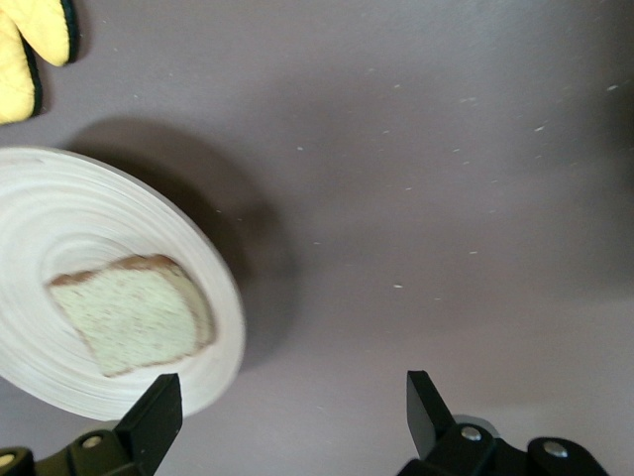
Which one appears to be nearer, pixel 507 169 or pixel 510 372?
pixel 507 169

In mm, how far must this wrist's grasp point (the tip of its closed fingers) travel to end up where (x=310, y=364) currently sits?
267

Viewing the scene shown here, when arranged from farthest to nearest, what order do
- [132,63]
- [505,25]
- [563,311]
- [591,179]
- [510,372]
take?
[510,372], [563,311], [132,63], [591,179], [505,25]

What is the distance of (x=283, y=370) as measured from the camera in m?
0.431

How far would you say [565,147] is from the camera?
0.281 m

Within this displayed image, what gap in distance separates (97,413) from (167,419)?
38.5 centimetres

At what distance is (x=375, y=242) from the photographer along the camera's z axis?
1.125 ft

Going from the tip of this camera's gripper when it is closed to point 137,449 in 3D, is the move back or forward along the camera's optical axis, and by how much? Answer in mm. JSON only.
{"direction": "back", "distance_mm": 49}

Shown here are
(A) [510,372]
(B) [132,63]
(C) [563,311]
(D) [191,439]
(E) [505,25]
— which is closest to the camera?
(E) [505,25]

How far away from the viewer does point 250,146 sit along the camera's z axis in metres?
0.326

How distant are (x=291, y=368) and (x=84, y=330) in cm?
21.6

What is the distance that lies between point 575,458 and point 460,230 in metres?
0.247

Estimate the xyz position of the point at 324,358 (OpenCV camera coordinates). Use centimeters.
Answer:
(0.5, 12.8, 41.2)

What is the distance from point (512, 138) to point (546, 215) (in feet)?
0.232

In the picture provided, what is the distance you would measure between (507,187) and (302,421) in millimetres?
350

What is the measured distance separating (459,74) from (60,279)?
15.60 inches

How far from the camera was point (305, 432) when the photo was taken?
0.468m

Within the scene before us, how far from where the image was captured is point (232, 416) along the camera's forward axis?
0.481 m

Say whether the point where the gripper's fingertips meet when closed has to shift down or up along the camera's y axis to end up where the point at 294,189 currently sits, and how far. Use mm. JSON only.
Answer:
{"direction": "up", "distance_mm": 103}

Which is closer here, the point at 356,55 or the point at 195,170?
the point at 356,55

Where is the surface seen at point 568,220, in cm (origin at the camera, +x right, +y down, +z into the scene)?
(19.9, -1.5, 30.4)

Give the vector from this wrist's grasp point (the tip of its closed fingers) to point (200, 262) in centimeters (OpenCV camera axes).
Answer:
(-9.6, -3.9, 18.0)

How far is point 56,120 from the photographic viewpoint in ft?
1.147

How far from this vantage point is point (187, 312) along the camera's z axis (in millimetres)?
359

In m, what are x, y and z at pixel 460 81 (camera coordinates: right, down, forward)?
(0.102, -0.114, 0.276)

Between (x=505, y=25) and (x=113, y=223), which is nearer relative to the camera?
(x=505, y=25)

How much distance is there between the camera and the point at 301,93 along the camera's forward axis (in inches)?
11.81
